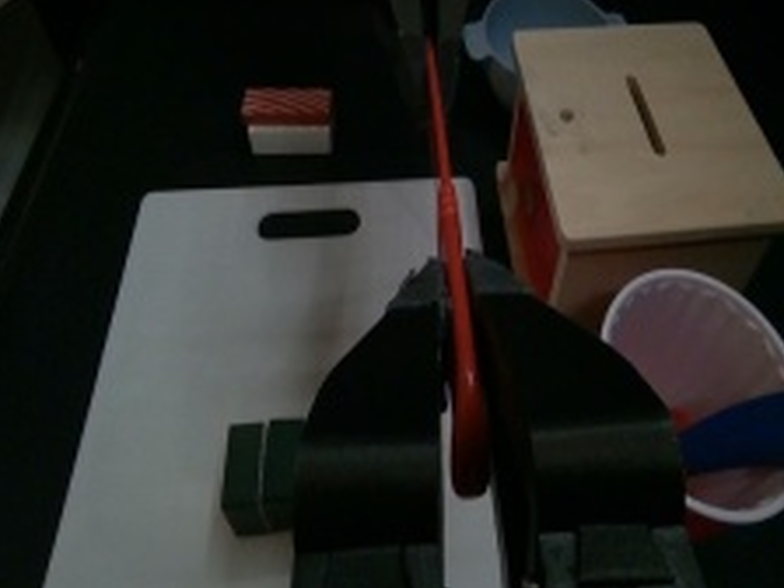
Tell me how long the small red-and-white toy at pixel (288, 113) is, end to end. Reply in plain English.
Answer:
around 7.2 cm
